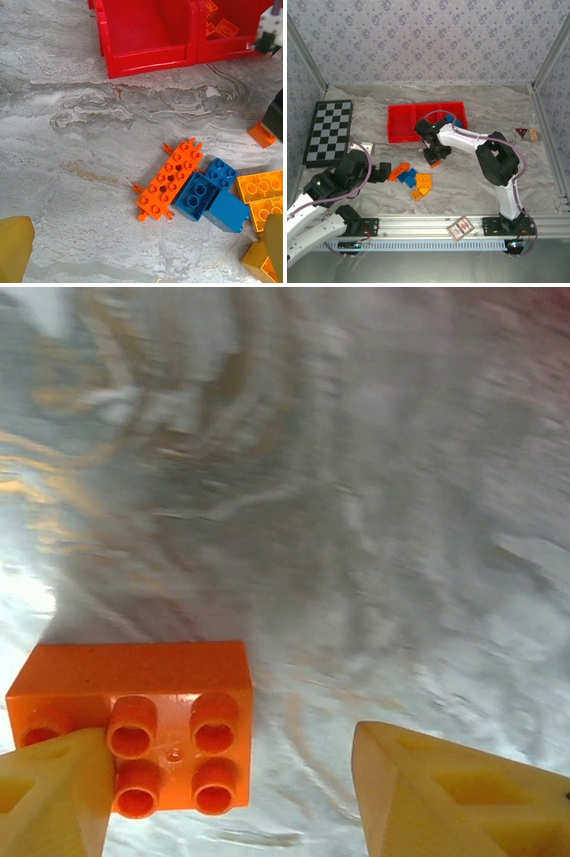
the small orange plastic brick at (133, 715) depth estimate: 3 inches
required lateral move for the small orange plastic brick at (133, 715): left
